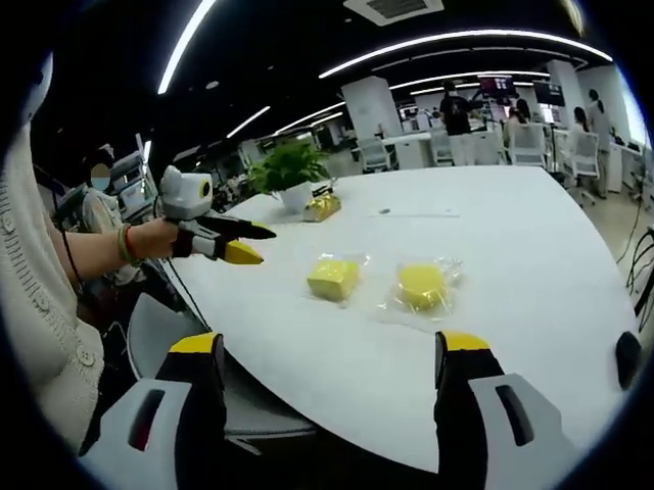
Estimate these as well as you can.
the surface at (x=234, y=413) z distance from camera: 220 mm
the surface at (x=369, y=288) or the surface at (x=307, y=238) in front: the surface at (x=369, y=288)
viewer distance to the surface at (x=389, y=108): 4645 mm
